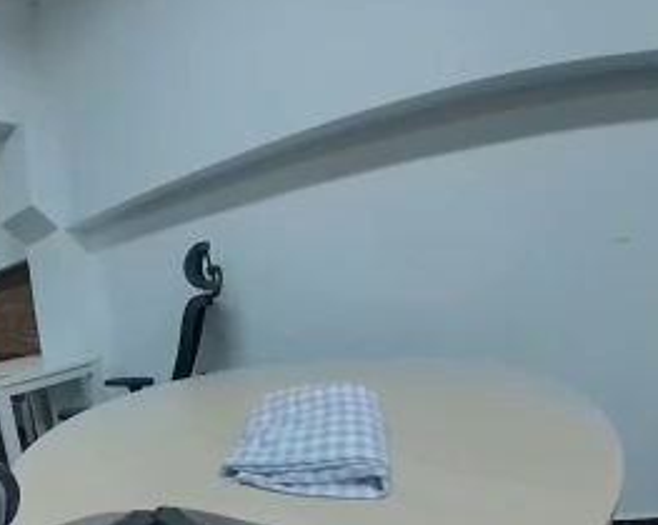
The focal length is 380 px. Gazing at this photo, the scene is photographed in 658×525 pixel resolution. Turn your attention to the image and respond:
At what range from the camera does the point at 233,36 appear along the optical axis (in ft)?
4.672

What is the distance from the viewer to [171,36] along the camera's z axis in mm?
1508

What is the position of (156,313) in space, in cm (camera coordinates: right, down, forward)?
(-80.3, 23.6, 167.8)

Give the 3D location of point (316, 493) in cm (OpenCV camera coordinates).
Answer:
(0.3, 25.4, 39.3)

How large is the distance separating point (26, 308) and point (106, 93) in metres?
1.622

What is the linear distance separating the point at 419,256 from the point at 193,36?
1.245 m

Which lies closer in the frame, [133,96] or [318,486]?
[318,486]

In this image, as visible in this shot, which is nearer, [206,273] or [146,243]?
[206,273]

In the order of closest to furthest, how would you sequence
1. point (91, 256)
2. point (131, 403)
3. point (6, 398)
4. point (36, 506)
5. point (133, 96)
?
point (36, 506) → point (131, 403) → point (6, 398) → point (133, 96) → point (91, 256)

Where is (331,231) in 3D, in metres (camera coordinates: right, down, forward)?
(0.011, -0.113, 1.455)

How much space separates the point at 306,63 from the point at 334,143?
0.297 metres

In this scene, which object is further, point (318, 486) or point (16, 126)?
point (16, 126)

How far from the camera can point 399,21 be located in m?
1.256

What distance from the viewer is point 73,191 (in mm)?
1682

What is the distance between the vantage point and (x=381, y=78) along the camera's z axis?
4.171ft

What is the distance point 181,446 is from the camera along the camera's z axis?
52.0cm

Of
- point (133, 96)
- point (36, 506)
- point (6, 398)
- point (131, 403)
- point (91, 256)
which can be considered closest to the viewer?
point (36, 506)

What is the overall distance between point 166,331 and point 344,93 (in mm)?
1248

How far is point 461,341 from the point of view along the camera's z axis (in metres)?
1.321

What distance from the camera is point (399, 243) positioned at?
138.9 centimetres

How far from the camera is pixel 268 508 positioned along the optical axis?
0.362 meters

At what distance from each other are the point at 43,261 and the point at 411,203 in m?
1.869

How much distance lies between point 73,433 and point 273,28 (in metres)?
1.492
